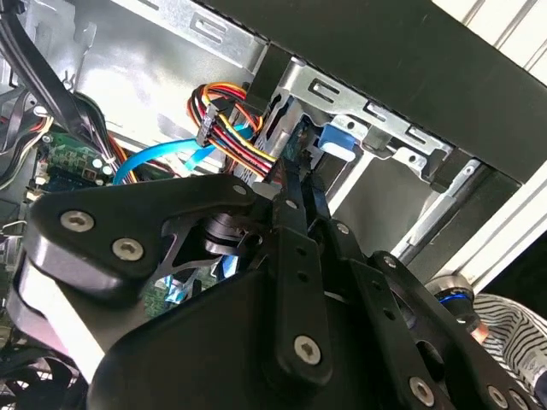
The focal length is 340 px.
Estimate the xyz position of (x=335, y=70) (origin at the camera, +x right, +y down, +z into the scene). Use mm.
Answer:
(23, -47, 120)

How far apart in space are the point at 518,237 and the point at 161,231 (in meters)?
0.466

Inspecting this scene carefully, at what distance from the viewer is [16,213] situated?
313 millimetres

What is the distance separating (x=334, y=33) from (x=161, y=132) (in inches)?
8.92

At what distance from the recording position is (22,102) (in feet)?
0.651

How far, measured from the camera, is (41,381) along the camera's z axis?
0.323 m

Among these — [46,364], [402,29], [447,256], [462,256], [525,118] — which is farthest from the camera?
[462,256]

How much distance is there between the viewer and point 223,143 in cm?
15.7

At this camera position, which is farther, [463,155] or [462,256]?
[462,256]

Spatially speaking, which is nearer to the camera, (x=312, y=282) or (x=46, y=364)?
(x=312, y=282)

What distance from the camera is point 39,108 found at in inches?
9.31

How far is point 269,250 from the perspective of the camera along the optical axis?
9.2 cm

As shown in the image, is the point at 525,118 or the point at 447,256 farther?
the point at 447,256

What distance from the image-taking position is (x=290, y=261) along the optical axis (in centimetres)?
8.5

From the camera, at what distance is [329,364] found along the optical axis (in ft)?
0.207

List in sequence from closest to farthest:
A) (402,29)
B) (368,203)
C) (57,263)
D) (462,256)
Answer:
(57,263)
(402,29)
(368,203)
(462,256)

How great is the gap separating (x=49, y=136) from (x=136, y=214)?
0.844 feet

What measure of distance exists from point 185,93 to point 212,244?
217mm

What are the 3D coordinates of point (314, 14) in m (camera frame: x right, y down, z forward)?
(0.014, -0.062, 0.111)

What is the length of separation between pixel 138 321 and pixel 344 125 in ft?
0.373

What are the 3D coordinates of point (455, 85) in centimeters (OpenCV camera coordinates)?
(6.9, -4.4, 12.7)

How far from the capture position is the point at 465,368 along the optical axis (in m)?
0.084

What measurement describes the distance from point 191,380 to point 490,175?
0.152 meters
